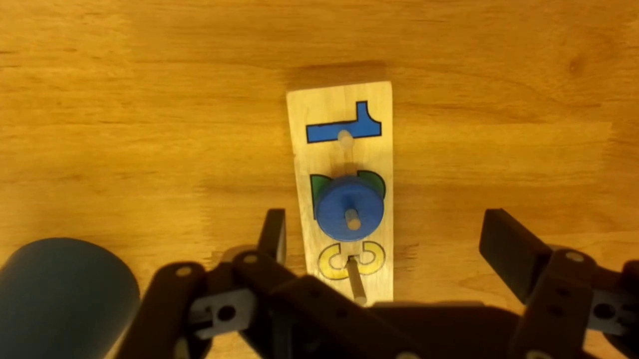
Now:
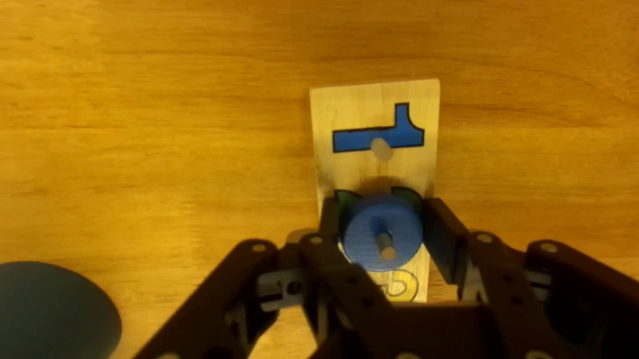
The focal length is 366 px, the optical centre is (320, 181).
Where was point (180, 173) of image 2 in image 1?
[194, 161]
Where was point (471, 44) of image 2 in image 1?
[433, 55]
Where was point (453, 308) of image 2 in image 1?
on the gripper
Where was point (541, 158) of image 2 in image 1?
[494, 149]
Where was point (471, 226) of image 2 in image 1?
[438, 206]
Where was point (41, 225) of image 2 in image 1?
[75, 206]
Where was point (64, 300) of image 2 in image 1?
[94, 270]
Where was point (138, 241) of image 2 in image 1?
[156, 219]
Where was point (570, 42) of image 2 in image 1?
[513, 54]
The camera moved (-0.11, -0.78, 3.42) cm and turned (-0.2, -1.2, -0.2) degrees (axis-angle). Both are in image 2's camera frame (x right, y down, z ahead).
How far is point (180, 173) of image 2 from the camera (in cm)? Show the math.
Match in image 1: (194, 161)
Lens distortion: small
Corrected for the turn = (194, 161) rotated by (0.2, 1.2, 0.2) degrees = (203, 159)
Disparity in x = 203 - 180 = 23 px
Pixels from centre = 203 - 320 = -117 px
Depth = (focal length × move right - pixels from centre × move ahead) / disparity = (366 × (-0.11) - (-117) × 3.42) / 23 = (-40.26 - (-400.14)) / 23 = 359.88 / 23 = 15.6 cm
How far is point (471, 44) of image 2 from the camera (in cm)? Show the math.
Match in image 1: (433, 55)
Lens distortion: small
Corrected for the turn = (433, 55) rotated by (0.2, 1.2, 0.2) degrees = (442, 53)
Disparity in x = 442 - 471 = -29 px
Pixels from centre = 442 - 320 = 122 px
Depth = (focal length × move right - pixels from centre × move ahead) / disparity = (366 × (-0.11) - 122 × 3.42) / (-29) = (-40.26 - 417.24) / (-29) = -457.5 / (-29) = 15.8 cm
